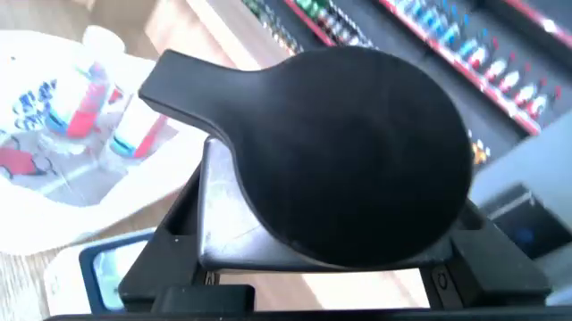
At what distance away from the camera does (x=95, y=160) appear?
0.453 m

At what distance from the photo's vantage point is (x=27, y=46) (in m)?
0.373

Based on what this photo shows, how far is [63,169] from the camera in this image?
0.415 metres

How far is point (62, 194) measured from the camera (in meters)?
0.390

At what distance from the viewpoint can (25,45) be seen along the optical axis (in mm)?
371

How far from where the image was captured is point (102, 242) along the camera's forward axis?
1.262 feet

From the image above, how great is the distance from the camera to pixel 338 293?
42.3 cm

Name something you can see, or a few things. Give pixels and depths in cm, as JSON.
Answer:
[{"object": "bag", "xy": [54, 178], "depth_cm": 39.8}]
